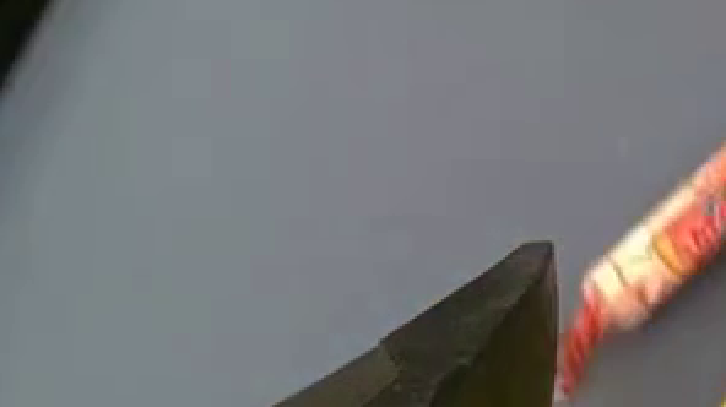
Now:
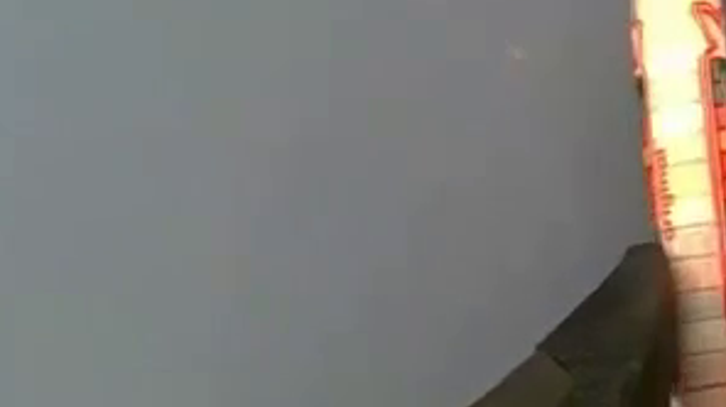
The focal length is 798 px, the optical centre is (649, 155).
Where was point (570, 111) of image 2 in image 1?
[654, 193]
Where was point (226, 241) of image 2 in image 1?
[378, 211]
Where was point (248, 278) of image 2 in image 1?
[383, 241]
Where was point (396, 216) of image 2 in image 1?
[502, 230]
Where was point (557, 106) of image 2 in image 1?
[646, 187]
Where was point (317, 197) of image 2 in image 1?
[453, 200]
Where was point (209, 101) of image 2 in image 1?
[406, 112]
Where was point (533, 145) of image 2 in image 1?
[618, 210]
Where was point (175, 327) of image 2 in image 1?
[319, 259]
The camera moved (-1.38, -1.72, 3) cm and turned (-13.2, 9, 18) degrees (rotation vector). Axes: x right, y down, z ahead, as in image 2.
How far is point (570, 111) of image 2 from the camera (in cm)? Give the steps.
Match in image 1: (654, 193)
Lens distortion: small
Corrected for the turn = (654, 193) rotated by (13.2, -9, -18) degrees = (511, 26)
Parallax in y = 26 - 111 = -85 px
Pixels from centre = 26 - 155 = -129 px
Depth = (focal length × move down - pixels from centre × move ahead) / parallax = (798 × (-1.72) - (-129) × 3) / (-85) = (-1372.56 - (-387)) / (-85) = -985.56 / (-85) = 11.6 cm
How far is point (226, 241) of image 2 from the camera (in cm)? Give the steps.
Match in image 1: (378, 211)
Lens distortion: small
Corrected for the turn = (378, 211) rotated by (13.2, -9, -18) degrees = (235, 134)
Parallax in y = 134 - 241 = -107 px
Pixels from centre = 134 - 155 = -21 px
Depth = (focal length × move down - pixels from centre × move ahead) / parallax = (798 × (-1.72) - (-21) × 3) / (-107) = (-1372.56 - (-63)) / (-107) = -1309.56 / (-107) = 12.2 cm
